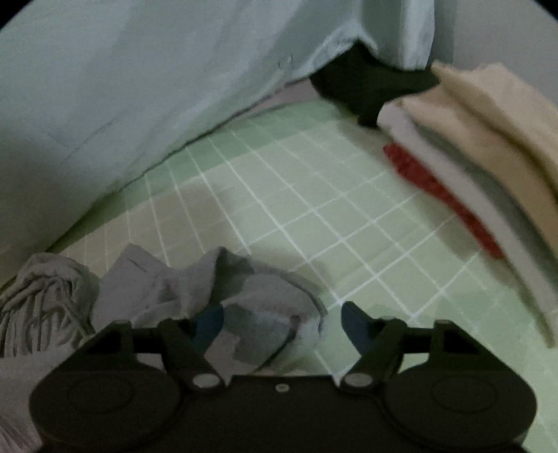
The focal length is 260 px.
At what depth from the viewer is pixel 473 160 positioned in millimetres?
174

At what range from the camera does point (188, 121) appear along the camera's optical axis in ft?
0.995

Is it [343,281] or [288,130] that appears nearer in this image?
[343,281]

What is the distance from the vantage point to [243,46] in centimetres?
25.5

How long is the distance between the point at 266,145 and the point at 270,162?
42mm

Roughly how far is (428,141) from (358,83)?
18.4cm

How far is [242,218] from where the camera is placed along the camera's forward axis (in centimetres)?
25.5

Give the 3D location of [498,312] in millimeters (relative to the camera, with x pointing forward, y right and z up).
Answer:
(156, 178, -57)

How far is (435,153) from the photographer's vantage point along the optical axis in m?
0.228

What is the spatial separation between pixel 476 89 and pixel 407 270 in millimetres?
174

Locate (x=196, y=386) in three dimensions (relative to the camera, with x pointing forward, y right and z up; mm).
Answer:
(53, -21, -34)

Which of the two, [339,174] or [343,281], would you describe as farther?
[339,174]

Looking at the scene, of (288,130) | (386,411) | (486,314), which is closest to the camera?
(386,411)

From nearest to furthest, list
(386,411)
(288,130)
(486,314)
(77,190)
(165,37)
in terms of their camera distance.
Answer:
(386,411) → (486,314) → (165,37) → (77,190) → (288,130)

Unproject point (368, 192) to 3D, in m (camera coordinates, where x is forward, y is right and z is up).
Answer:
(0.255, 0.087, 0.052)

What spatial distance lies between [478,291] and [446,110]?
164 mm

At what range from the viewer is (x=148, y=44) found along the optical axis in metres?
0.182

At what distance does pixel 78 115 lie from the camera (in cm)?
18.7

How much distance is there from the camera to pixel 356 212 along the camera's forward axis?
0.241 meters

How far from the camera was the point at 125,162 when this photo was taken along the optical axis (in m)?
0.283

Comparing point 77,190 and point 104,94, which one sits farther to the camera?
point 77,190

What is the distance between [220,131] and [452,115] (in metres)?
0.331

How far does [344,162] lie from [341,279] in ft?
0.511
